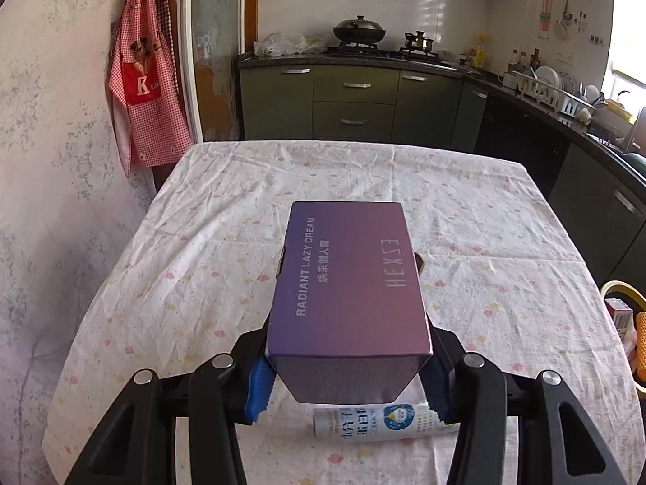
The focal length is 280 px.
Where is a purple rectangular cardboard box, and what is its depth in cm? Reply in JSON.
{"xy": [348, 291], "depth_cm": 9.7}
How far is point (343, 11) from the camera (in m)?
1.418
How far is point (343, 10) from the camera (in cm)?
141.3
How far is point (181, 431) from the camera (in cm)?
13.7
